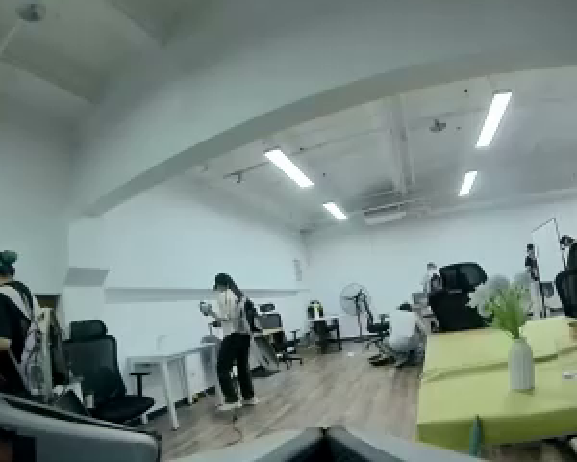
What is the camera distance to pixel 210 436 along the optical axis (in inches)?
84.94

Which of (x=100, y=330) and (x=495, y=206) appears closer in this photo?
(x=100, y=330)

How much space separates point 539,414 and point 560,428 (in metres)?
0.054

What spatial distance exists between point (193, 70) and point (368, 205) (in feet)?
15.367

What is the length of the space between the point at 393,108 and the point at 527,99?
196.0 cm

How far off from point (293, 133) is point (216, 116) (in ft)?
7.421

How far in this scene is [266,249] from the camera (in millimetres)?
5630

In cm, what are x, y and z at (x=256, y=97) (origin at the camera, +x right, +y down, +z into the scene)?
(-20.1, -81.6, 175.2)

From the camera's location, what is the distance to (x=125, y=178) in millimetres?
2205

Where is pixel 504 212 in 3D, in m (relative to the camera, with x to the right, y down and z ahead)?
(4.239, -0.516, 4.888)

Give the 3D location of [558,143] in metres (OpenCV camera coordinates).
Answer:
(4.741, -1.823, 3.955)

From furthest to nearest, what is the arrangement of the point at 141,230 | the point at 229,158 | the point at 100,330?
the point at 229,158
the point at 141,230
the point at 100,330

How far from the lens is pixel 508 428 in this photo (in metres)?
0.372

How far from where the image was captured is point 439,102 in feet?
11.783

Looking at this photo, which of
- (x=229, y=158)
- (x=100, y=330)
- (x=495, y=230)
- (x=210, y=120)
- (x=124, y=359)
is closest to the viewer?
(x=210, y=120)

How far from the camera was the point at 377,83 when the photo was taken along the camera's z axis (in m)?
1.505

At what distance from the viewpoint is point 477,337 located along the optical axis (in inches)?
44.63

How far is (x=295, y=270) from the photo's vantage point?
6.054m

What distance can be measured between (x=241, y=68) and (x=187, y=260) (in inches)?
106.40

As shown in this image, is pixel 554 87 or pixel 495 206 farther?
pixel 495 206

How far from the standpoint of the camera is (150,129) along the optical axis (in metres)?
2.149

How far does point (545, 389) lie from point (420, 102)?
397.8cm

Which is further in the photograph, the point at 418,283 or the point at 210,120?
the point at 418,283
